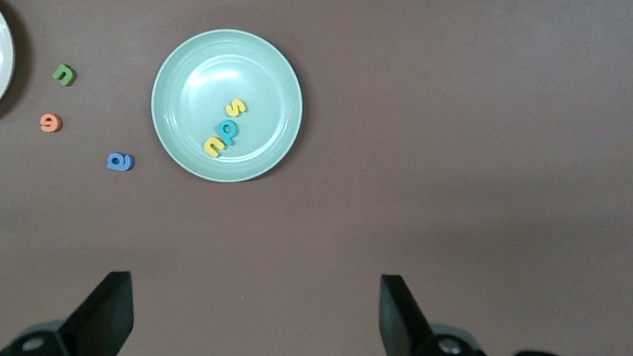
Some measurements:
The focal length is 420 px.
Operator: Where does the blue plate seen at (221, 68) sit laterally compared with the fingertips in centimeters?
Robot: 7.4cm left
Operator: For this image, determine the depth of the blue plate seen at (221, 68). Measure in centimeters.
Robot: 56.6cm
